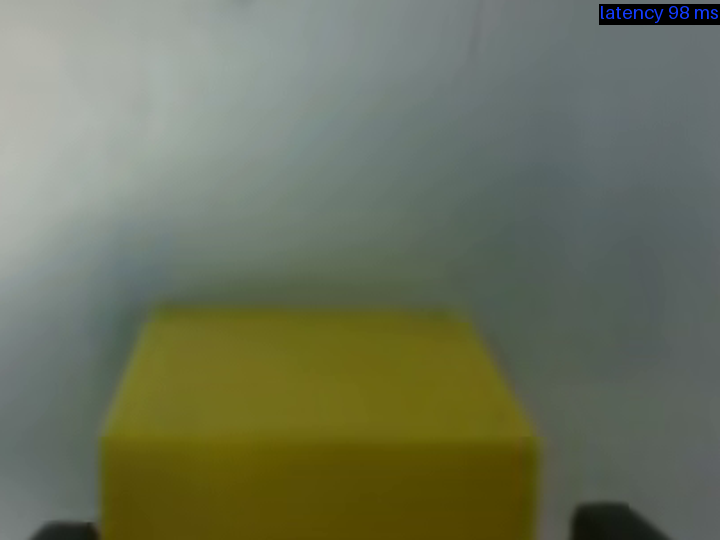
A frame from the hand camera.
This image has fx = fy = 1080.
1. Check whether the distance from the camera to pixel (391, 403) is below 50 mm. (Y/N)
N
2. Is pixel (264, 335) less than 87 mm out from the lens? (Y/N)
N
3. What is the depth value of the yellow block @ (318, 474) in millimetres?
about 100 mm
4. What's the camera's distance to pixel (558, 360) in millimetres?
about 135 mm
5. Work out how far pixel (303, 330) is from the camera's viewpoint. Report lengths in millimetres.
about 127 mm
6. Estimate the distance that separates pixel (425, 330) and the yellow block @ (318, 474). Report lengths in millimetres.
about 33 mm
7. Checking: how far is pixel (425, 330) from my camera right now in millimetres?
about 128 mm
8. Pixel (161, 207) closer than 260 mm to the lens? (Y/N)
Y
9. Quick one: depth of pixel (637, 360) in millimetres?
about 136 mm
